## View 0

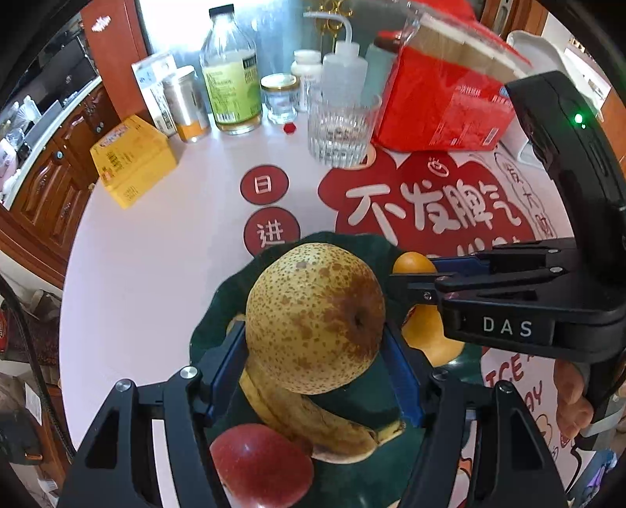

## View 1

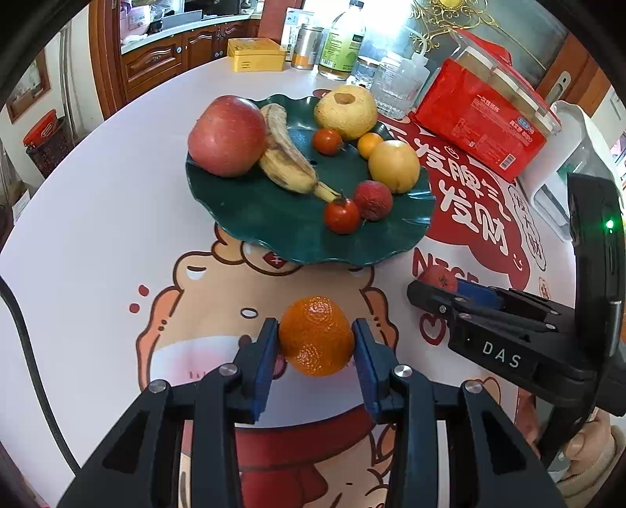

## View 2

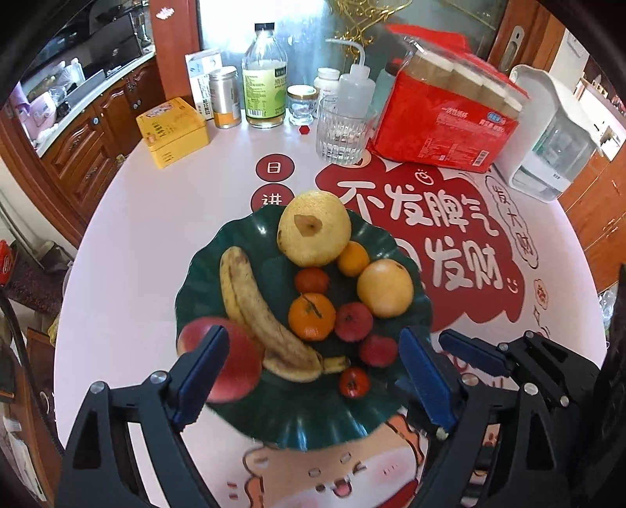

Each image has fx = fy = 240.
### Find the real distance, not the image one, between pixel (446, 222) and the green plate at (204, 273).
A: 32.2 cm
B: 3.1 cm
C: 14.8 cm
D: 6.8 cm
A

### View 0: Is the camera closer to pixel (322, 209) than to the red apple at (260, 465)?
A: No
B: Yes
A

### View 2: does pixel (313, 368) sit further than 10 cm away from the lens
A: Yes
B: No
A

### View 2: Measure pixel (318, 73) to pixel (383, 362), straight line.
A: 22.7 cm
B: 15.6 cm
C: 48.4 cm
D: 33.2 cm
C

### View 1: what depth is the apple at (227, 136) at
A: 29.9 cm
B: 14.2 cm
B

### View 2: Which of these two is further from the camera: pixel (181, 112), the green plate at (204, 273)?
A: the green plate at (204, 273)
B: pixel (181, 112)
B

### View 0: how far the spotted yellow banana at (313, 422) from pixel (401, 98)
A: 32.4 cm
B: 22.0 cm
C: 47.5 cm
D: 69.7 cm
A

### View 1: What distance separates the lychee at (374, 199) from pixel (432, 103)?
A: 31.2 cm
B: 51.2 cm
A

